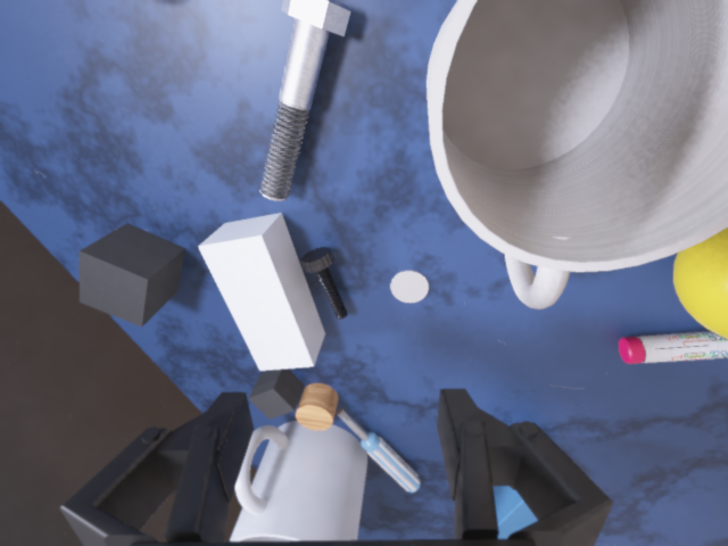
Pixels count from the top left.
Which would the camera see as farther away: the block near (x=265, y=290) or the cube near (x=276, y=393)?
the cube
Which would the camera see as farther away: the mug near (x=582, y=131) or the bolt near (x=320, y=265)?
the bolt
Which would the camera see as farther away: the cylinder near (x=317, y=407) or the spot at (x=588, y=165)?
the cylinder near (x=317, y=407)
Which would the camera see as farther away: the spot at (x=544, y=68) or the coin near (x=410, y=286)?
the coin near (x=410, y=286)
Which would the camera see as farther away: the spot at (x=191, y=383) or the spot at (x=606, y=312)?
the spot at (x=191, y=383)
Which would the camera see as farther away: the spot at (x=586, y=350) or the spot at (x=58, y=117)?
the spot at (x=586, y=350)
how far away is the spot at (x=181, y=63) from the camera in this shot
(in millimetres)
188 mm
